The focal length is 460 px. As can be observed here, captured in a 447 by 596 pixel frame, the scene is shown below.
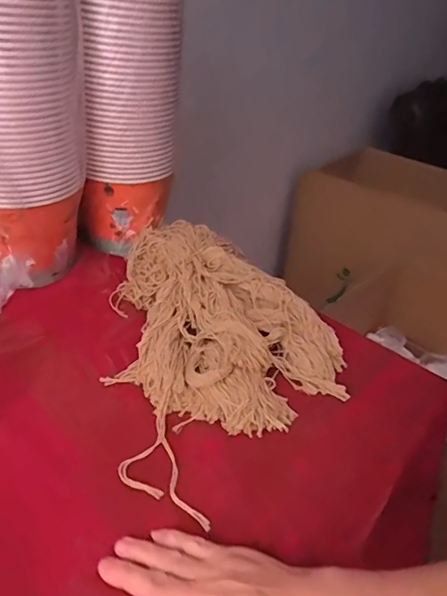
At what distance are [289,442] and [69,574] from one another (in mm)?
232

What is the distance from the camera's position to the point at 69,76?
1.814ft

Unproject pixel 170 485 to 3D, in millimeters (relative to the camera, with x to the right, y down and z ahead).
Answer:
(-49, 174, 432)

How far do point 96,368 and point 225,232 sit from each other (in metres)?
1.482

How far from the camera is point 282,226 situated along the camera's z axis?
6.016 feet

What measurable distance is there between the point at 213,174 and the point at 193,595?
169.3 cm

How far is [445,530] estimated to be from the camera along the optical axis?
0.679m

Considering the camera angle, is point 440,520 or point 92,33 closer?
point 92,33

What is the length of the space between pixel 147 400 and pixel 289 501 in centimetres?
18.0

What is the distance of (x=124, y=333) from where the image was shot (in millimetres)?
605

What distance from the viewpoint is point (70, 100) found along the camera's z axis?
22.51 inches

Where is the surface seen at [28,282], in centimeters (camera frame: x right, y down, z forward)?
(-27.7, -2.2, 66.1)

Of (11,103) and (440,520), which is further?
(440,520)

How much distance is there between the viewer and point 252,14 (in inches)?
60.15

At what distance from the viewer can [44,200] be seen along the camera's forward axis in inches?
23.43

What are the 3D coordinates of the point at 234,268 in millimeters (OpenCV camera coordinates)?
(14, -39, 612)

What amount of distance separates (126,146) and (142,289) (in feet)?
0.672

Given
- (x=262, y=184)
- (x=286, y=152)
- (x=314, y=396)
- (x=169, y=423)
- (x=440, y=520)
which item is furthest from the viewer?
(x=262, y=184)

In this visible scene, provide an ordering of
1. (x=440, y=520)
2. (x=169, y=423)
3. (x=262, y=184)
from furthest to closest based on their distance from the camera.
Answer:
1. (x=262, y=184)
2. (x=440, y=520)
3. (x=169, y=423)

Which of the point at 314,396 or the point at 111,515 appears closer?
the point at 111,515

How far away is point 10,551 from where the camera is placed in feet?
1.211

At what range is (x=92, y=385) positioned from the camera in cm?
52.5

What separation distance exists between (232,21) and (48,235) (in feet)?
4.361
